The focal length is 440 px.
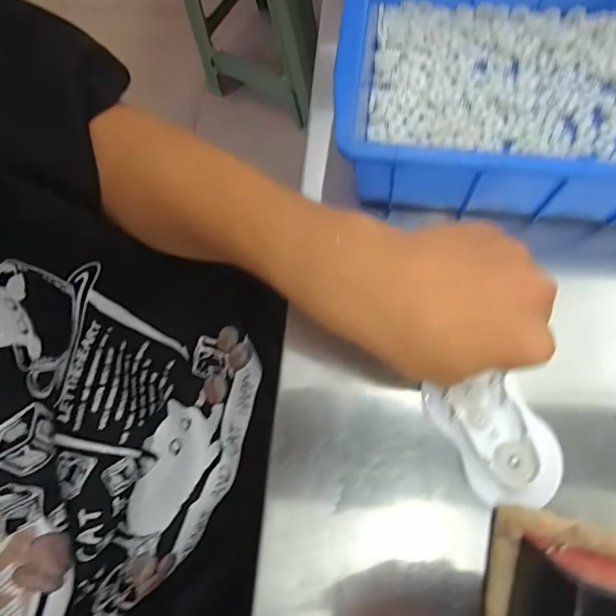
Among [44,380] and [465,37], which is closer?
[44,380]

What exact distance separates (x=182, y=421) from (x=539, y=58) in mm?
410

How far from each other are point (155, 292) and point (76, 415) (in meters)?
0.115

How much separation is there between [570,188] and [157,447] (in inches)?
13.39

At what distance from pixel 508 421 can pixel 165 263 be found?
283mm

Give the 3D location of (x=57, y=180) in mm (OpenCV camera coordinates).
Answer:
(-129, -69, 249)

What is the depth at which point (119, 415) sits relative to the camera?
1.034ft

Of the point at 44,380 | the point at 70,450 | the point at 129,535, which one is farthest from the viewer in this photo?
the point at 129,535

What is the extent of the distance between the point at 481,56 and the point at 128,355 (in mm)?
370

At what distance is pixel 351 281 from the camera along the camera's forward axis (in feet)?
0.663

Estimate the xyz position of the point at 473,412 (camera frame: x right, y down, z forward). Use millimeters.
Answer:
(112, 69, 284)

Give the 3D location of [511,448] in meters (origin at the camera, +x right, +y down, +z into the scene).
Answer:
(0.133, 0.090, 0.273)

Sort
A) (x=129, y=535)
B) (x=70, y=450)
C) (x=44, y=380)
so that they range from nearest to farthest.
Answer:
(x=44, y=380), (x=70, y=450), (x=129, y=535)

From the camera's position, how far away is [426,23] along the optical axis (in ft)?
1.131

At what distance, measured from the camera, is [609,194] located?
0.257 meters

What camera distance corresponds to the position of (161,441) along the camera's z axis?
34.8 centimetres

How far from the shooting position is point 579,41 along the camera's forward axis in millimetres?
320

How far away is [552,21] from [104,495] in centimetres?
48.5

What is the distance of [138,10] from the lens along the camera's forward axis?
5.077ft

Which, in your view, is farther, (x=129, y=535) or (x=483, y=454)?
(x=129, y=535)

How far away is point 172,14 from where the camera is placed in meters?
1.528

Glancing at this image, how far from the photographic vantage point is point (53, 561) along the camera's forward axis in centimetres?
27.9

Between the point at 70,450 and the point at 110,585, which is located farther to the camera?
the point at 110,585
